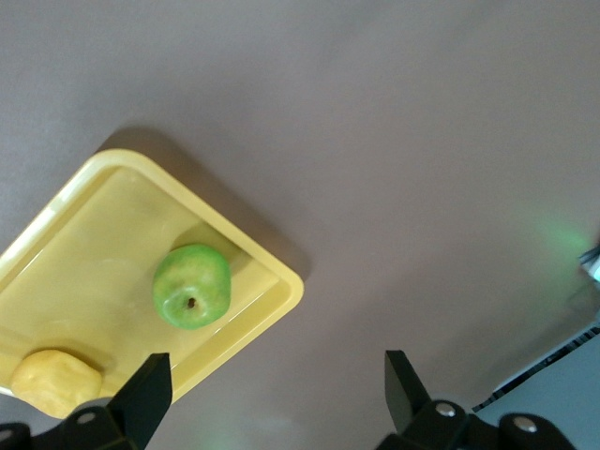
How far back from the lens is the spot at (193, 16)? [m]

The spot at (193, 16) sits about 0.280 m away.

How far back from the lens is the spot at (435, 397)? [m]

0.674 m, roughly.

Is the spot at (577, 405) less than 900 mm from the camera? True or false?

true

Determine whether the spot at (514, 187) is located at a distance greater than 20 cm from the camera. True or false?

true

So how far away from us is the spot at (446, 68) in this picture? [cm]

Maybe 34.5 cm.

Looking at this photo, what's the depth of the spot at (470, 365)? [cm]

I'd estimate 64.3 cm.

